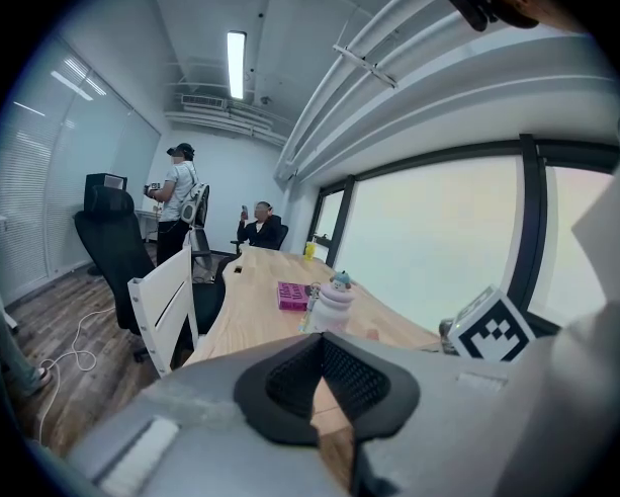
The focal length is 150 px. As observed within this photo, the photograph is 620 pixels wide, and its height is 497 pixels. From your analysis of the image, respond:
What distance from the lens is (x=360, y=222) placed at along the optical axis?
156.3 cm

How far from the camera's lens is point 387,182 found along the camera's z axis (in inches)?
50.31

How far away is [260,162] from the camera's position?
3.10 m

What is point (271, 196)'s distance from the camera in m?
3.32

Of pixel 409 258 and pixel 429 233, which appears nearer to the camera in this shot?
pixel 429 233

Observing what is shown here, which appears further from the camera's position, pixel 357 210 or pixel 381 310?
pixel 357 210

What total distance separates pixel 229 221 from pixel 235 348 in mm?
3395

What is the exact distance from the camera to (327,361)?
0.09m

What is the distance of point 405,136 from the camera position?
789 millimetres

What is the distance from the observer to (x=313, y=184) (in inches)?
98.36

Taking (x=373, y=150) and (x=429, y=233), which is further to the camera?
(x=373, y=150)

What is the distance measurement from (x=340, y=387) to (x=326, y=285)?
0.679 feet

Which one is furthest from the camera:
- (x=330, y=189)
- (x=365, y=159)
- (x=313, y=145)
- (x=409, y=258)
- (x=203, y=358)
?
(x=330, y=189)

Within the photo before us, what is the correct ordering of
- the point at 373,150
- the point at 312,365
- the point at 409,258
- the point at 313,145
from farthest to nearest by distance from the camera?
1. the point at 313,145
2. the point at 373,150
3. the point at 409,258
4. the point at 312,365

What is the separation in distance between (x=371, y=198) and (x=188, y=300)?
64.40 inches

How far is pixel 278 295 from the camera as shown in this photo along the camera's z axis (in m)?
0.50

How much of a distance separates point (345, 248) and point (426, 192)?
1.02m

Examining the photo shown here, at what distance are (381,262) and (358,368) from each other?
1.30m

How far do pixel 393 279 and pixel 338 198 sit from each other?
1.38 metres

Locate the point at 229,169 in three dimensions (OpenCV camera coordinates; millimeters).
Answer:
(-1770, -1732, 2928)

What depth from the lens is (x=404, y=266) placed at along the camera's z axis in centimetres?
101.0

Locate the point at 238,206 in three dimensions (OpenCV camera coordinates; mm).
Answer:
(-1576, -916, 3135)

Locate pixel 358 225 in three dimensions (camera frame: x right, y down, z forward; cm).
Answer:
(52.3, -25.4, 159.1)
